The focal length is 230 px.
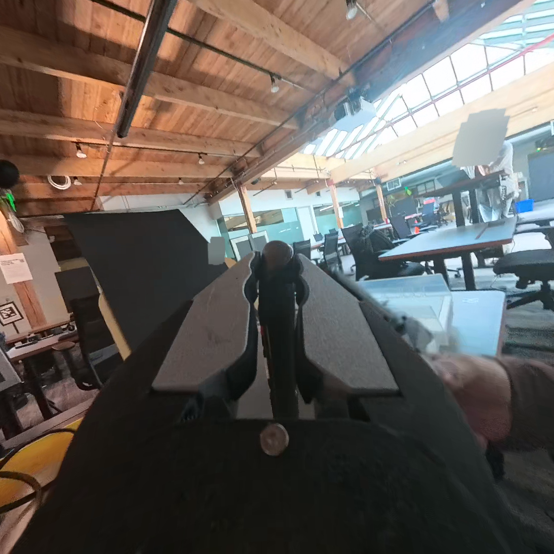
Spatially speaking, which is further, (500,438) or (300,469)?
(500,438)

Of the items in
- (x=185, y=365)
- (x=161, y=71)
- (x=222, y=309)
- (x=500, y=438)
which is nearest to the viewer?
(x=185, y=365)

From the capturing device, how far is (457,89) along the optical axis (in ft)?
15.696

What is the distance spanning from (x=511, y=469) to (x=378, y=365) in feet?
4.461

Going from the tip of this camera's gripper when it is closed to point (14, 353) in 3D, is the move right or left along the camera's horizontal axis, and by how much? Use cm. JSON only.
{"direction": "left", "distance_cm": 195.2}

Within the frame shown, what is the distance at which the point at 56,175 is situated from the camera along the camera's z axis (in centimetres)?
403.8

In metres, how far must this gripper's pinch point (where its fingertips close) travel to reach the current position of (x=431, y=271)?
3.606

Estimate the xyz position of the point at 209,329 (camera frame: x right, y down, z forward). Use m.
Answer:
(-0.024, 0.019, 0.081)

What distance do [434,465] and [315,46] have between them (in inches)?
171.44

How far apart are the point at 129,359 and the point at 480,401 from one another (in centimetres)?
29.8

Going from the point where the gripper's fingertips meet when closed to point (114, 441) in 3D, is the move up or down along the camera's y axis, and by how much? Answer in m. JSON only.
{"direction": "down", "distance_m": 0.052}

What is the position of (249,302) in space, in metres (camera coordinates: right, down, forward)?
(-0.011, 0.011, 0.097)

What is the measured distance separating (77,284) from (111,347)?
1.225m

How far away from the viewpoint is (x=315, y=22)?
2777 mm

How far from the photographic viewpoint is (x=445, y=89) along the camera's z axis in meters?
4.890

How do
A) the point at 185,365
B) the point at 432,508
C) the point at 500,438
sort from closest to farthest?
the point at 432,508 < the point at 185,365 < the point at 500,438

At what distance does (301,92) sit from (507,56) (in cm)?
407.2

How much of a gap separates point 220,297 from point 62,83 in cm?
428.1

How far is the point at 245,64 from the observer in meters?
3.119

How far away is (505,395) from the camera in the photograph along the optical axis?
218mm

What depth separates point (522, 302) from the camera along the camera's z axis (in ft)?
5.756

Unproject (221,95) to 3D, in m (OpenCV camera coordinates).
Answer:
(-0.837, -2.744, 3.523)

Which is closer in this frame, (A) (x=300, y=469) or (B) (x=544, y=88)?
(A) (x=300, y=469)

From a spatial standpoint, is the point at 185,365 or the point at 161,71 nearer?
the point at 185,365

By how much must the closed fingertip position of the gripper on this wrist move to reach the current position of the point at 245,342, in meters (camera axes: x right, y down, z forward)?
(-0.010, 0.036, -0.076)

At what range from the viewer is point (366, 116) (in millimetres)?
3645

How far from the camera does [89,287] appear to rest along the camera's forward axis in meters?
2.456
